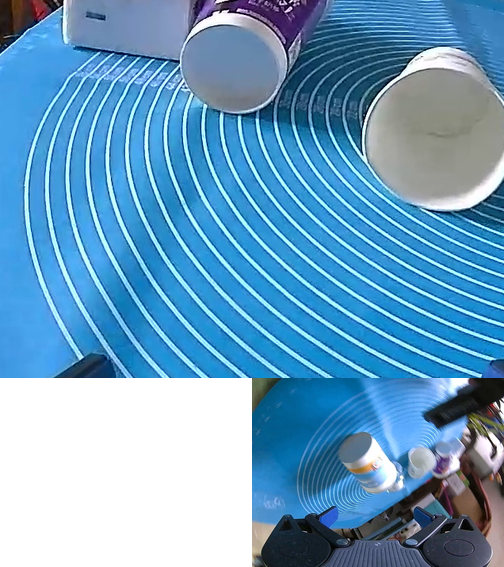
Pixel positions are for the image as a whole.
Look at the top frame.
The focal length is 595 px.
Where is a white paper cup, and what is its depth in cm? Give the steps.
Location: (440, 132)
Edges: (389, 81), (495, 190)
Span in pixels = sqrt((495 - 389)^2 + (190 - 81)^2) = 152 px
True span: about 6.6 cm
Depth = focal length * true span / span in pixels = 595 * 6.6 / 152 = 25.8 cm
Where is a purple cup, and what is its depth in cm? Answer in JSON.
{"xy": [257, 18], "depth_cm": 27.7}
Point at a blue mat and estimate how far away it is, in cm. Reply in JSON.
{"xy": [221, 259], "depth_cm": 22.0}
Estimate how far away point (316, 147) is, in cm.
28.8
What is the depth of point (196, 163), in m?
0.27
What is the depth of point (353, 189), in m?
0.27
